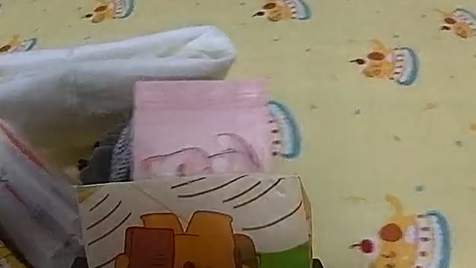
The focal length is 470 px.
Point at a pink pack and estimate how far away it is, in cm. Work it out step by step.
Location: (189, 125)
Edges: (132, 129), (269, 128)
Apparent size = sqrt((269 - 132)^2 + (129 - 128)^2) = 137 px
Real size: about 4.0 cm
Distance = focal length * real size / apparent size = 470 * 4.0 / 137 = 13.7 cm
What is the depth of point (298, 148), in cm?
19.8
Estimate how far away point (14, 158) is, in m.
0.161
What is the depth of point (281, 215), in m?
0.101
